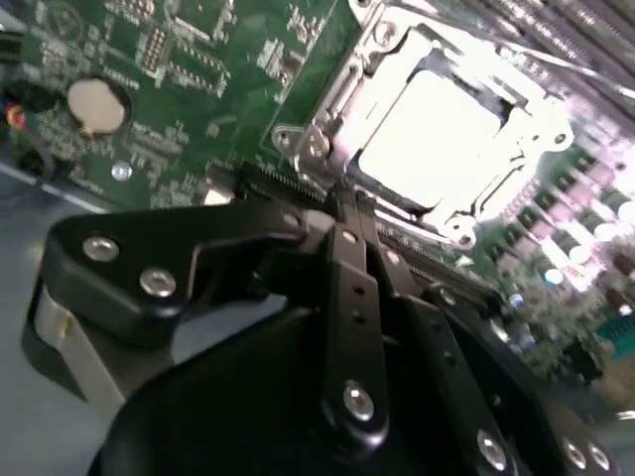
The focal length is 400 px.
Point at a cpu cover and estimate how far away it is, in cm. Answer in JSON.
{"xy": [342, 89], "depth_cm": 14.0}
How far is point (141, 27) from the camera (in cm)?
13.5
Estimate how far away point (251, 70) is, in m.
0.143
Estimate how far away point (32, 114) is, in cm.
15.1
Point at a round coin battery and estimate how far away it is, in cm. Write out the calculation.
Position in the image: (95, 105)
Edge pixels: (76, 118), (122, 88)
Apparent span = √((122 − 76)² + (118 − 88)²) = 55 px
Actual span ≈ 2.1 cm
Depth = focal length × actual span / apparent span = 400 × 2.1 / 55 = 15.3 cm
